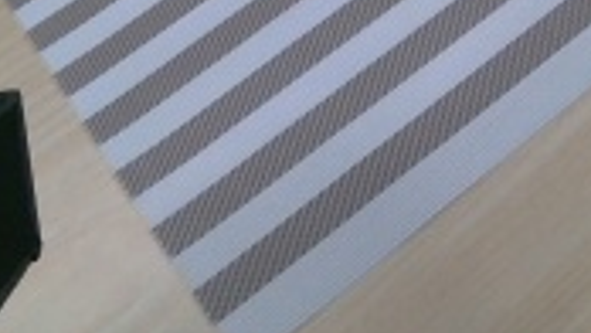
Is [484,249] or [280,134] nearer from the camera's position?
[484,249]

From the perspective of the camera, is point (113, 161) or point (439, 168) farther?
point (113, 161)

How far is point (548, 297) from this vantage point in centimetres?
18.9

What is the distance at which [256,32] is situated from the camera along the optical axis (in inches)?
9.32

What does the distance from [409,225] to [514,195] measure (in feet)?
0.098

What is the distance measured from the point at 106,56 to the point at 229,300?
0.094m

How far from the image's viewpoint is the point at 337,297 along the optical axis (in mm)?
201

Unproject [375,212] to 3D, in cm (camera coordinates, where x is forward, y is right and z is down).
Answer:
(20.7, 2.2, 1.2)

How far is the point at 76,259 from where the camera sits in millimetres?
221

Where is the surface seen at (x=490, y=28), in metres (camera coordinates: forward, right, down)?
(0.220, 0.060, -0.042)

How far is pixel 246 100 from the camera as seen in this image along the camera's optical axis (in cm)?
22.8

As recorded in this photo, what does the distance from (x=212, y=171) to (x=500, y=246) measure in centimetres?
8.5

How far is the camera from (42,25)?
256mm

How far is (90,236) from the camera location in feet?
0.731

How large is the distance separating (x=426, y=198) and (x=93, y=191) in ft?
0.328

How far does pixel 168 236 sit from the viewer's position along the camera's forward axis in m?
0.217

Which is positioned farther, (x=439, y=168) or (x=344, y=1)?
(x=344, y=1)

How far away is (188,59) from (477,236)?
10.6 centimetres

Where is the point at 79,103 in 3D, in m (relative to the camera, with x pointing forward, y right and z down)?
(0.241, -0.070, -0.021)

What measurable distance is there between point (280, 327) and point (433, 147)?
65 mm

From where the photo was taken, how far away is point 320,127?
22.0 cm
